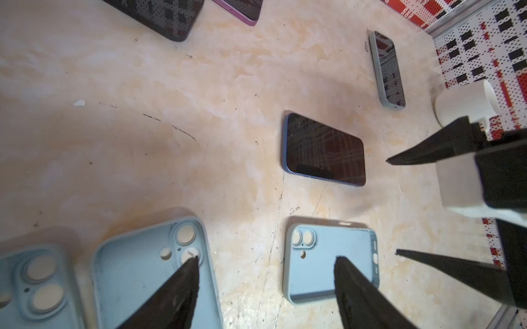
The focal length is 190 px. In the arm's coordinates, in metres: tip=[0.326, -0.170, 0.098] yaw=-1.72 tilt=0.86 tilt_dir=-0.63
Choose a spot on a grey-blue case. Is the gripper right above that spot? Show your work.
Grey-blue case: pixel (339, 240)
Spot straight below the gripper: (219, 247)
Gap right in the image ≈ 0.152 m
Gap up in the image ≈ -0.003 m
Image right, in the arm's axes = (cos(yaw), sin(yaw)) = (cos(-1.72), sin(-1.72)) = (-0.149, -0.989)
Image up, in the arm's axes = (-sin(yaw), cos(yaw)) = (0.989, -0.149)
Move = gap right × image right + gap up × image up = 0.152 × (-0.149, -0.989) + (-0.003) × (0.989, -0.149) = (-0.026, -0.150) m
Goal = tip + move = (0.326, -0.170) + (-0.026, -0.150) = (0.300, -0.320) m
Distance to move = √((-0.026)² + (-0.150)²) = 0.152 m
Lined up (within 0.02 m)? 0.152 ≥ 0.02, so no
